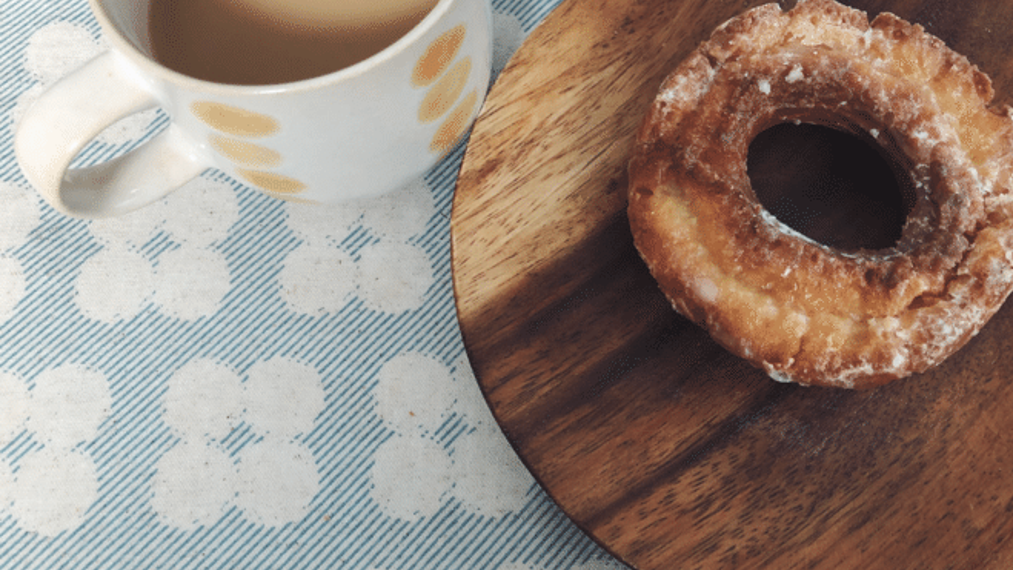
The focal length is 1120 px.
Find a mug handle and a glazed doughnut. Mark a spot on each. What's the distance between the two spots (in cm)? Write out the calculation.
Mug handle: pixel (82, 126), depth: about 22.8 cm
Glazed doughnut: pixel (801, 272), depth: about 25.9 cm
Offset in the image plane: about 15.6 cm
Depth offset = 25.9 - 22.8 = 3.1 cm
Total distance = sqrt(offset in the image plane^2 + depth offset^2) = sqrt(15.6^2 + 3.1^2) = 15.9 cm
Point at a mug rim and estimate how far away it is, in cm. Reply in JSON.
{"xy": [320, 79], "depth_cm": 21.8}
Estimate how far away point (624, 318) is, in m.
0.27
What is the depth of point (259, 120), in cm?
22.5
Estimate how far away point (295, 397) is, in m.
0.29
